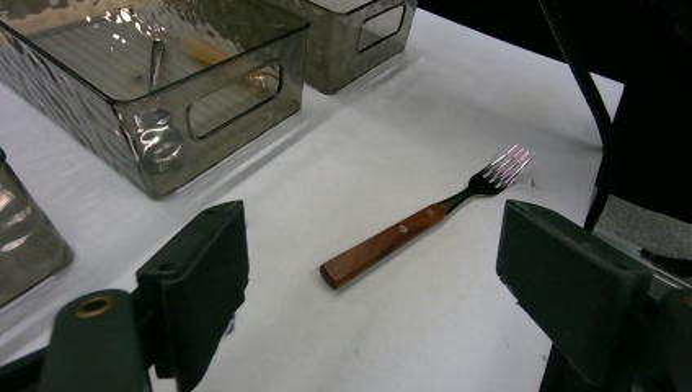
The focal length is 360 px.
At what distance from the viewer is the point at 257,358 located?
17.8 cm

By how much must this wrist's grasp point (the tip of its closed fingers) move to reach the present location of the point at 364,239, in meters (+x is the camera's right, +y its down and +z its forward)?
(0.003, 0.021, 0.122)

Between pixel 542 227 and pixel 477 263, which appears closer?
pixel 542 227

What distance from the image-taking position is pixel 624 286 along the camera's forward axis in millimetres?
62

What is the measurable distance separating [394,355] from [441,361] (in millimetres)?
26

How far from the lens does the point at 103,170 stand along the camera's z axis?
0.242 meters

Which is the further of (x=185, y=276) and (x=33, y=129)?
(x=33, y=129)

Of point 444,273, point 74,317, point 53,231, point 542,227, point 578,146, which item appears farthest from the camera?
point 578,146

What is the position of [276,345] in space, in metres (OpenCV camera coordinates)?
(-0.036, 0.077, 0.184)

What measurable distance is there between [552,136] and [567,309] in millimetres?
323

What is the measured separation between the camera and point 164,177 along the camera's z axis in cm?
22.2

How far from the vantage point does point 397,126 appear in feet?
1.059

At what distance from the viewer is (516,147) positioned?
326 mm

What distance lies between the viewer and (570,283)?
2.92 inches

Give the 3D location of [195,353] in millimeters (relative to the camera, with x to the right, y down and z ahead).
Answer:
(-30, 31, 69)

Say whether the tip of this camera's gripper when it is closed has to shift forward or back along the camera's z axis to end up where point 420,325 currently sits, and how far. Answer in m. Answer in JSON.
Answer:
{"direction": "forward", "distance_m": 0.088}

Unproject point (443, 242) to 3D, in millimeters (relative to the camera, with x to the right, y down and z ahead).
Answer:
(67, 32, 242)

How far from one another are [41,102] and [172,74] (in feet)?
0.335

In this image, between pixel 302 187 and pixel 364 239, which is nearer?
pixel 364 239

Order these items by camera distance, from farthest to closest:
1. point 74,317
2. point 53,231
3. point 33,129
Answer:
point 33,129, point 53,231, point 74,317

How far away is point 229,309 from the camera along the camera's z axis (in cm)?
8.7

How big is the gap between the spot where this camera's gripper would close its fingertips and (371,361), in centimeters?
10.7

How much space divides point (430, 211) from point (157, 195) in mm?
182

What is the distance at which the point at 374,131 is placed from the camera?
31.4 cm

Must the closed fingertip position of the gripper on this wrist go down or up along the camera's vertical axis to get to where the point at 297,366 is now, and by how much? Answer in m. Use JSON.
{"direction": "down", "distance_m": 0.079}

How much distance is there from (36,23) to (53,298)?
0.300m

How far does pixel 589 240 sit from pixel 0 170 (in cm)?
20.5
